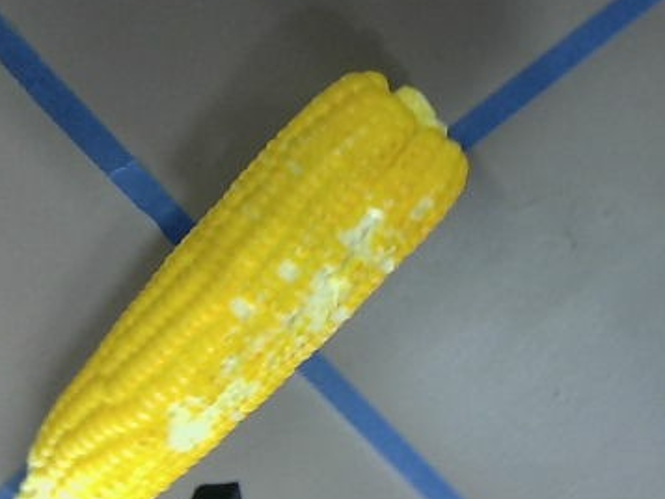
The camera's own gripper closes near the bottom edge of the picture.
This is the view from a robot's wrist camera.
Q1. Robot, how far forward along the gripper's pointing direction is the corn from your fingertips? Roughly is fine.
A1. Roughly 0.08 m.

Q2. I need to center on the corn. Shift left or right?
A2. Left.

